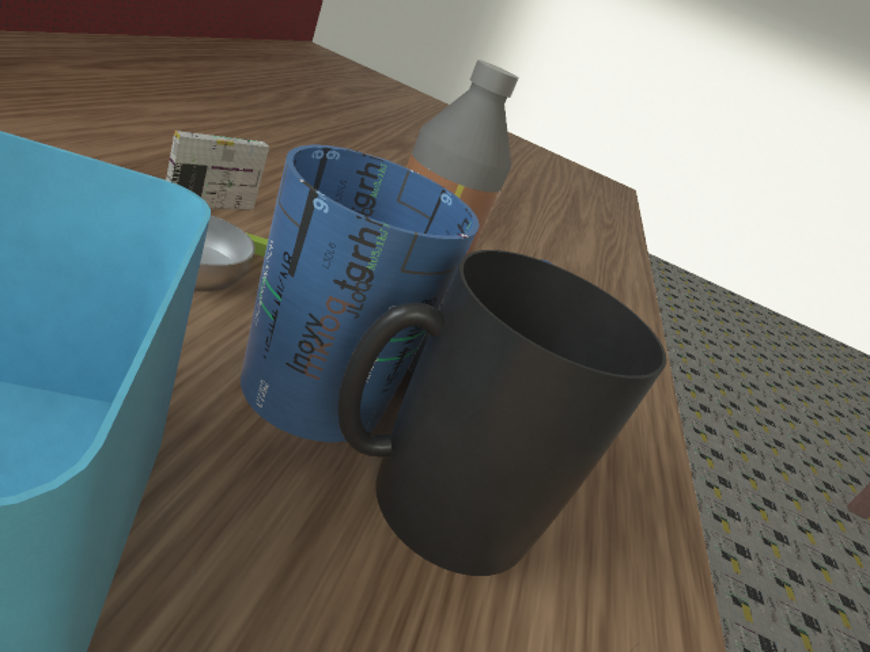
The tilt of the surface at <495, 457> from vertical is 2 deg.
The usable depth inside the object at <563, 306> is 11.5 cm.
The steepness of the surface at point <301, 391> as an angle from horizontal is 87 deg.
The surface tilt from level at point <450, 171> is 90 deg.
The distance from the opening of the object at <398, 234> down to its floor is 11.9 cm.
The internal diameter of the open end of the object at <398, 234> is 8.9 cm.
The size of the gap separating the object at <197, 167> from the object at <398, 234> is 15.2 cm.
